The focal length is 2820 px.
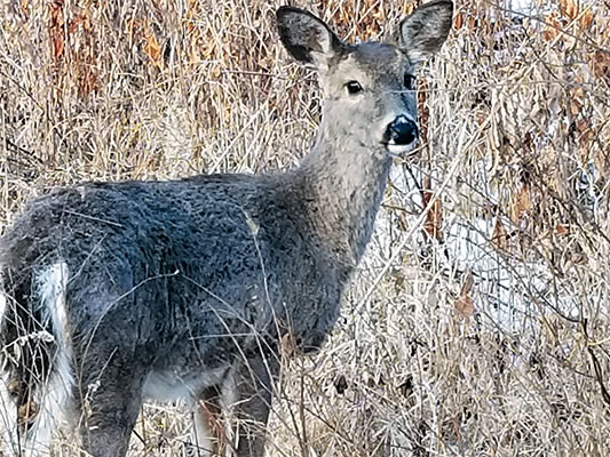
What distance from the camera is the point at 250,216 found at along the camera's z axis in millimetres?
8921

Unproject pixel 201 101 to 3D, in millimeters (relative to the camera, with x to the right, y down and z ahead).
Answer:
(-472, -585, 12904)

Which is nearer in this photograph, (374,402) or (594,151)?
(374,402)

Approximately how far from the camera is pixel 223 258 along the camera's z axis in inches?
334

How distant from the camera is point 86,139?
13605mm

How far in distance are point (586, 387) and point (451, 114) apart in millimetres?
4187

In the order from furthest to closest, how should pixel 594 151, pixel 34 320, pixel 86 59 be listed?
1. pixel 86 59
2. pixel 594 151
3. pixel 34 320

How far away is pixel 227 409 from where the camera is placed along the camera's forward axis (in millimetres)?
8585

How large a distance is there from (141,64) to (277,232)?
5.73m

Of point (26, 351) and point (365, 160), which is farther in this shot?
point (365, 160)

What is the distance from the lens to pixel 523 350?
913 centimetres

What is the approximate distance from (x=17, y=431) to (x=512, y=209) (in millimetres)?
3905

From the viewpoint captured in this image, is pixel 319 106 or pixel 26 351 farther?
pixel 319 106

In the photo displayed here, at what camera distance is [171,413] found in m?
9.68

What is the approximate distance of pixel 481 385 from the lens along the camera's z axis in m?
9.08

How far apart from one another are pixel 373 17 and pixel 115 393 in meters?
5.98

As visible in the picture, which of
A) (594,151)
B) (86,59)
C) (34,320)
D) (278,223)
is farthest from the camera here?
(86,59)

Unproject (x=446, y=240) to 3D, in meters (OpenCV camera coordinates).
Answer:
(0.57, 0.05, 11.39)

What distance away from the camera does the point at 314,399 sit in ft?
30.4

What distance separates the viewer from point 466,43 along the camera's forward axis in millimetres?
12925

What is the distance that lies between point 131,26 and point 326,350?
466 centimetres

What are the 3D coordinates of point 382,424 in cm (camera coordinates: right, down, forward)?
(24, 61, 882)

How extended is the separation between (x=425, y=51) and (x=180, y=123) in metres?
2.62
